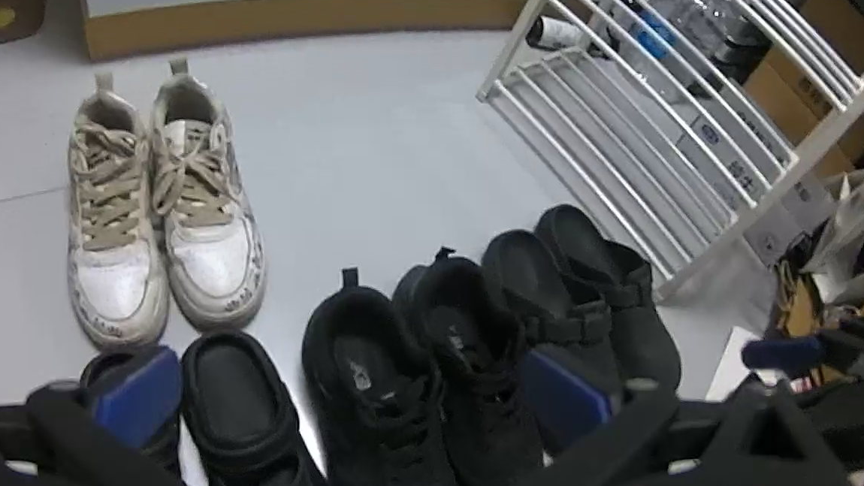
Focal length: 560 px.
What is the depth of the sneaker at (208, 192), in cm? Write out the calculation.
Real span ≈ 9.5 cm
Edge pixels: (154, 204), (242, 186)
Apparent span = √((242 − 154)² + (204 − 186)²) = 90 px
Depth = focal length × real span ÷ apparent span = 560 × 9.5 ÷ 90 = 59.1 cm
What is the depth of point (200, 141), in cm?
55.5
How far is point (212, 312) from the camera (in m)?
0.521
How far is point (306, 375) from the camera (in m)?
0.528
